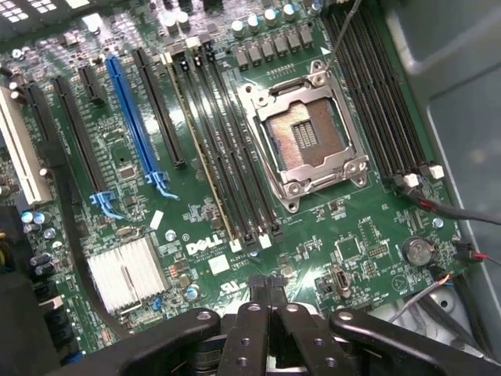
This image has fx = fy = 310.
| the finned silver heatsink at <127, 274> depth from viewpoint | 22.0 cm |
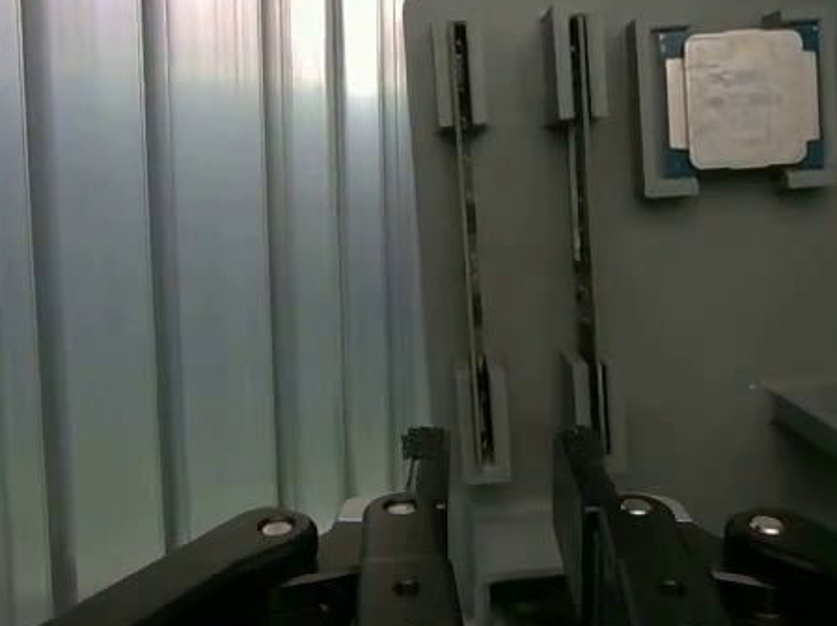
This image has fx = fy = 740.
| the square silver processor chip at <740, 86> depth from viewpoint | 23.0 cm |
